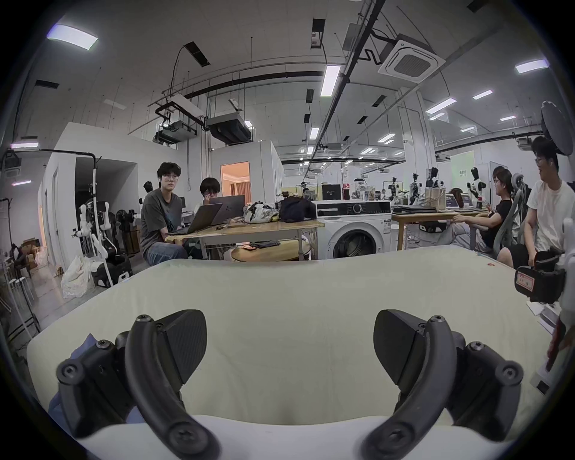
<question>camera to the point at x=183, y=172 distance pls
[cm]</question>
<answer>It's 492.0 cm away.</answer>
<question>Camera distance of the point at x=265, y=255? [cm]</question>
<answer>The camera is 145.1 cm from the point at x=265, y=255.</answer>
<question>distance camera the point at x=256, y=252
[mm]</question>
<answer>1533 mm or so.</answer>
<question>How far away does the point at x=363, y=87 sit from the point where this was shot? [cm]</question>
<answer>About 452.0 cm from the camera.</answer>
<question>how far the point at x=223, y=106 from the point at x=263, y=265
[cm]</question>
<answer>I'd say 701.4 cm.</answer>
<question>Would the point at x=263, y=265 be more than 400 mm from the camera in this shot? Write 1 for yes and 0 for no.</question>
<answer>1</answer>
